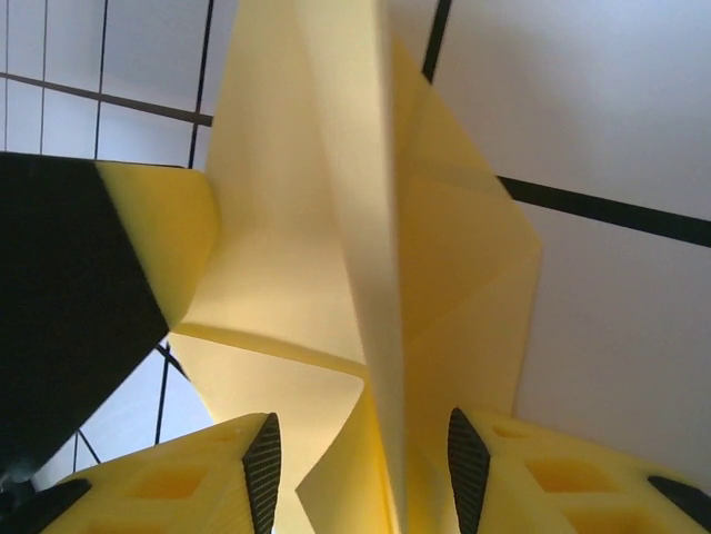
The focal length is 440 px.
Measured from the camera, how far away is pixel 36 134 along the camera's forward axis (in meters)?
0.305

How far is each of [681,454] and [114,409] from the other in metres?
0.247

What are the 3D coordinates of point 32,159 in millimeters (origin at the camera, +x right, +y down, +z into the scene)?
(-50, -17, 68)

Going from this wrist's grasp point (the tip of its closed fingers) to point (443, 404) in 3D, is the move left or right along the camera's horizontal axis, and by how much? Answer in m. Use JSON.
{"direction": "right", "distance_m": 0.018}

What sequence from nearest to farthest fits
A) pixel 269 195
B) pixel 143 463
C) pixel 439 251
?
pixel 143 463 < pixel 439 251 < pixel 269 195

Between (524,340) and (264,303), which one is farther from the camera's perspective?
(264,303)

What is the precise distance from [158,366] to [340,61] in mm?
155

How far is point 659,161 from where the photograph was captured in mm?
72

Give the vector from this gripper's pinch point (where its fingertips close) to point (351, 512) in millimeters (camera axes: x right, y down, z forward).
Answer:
(-3, 23, 12)

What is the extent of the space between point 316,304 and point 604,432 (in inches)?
2.95

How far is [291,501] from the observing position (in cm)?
13.9

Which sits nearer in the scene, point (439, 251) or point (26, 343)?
point (26, 343)

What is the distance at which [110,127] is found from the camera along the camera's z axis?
22.0 cm

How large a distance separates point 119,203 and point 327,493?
0.258ft

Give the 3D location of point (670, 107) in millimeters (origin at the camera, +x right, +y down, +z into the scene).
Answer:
(52, -27, 71)

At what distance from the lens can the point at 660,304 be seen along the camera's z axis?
7.3 cm

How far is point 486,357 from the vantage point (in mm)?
94

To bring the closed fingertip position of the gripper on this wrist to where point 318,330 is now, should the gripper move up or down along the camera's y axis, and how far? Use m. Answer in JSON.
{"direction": "up", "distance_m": 0.018}

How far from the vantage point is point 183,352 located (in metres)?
0.176

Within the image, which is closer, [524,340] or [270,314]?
[524,340]

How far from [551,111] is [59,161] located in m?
0.087

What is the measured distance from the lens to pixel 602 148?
0.078 m

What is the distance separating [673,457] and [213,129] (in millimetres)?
143

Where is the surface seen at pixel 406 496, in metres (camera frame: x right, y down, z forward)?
(0.012, 0.054, 0.105)

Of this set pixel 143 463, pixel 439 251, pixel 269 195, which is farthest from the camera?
pixel 269 195

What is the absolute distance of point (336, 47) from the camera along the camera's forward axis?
10.7cm

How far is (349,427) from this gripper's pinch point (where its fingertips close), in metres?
0.019
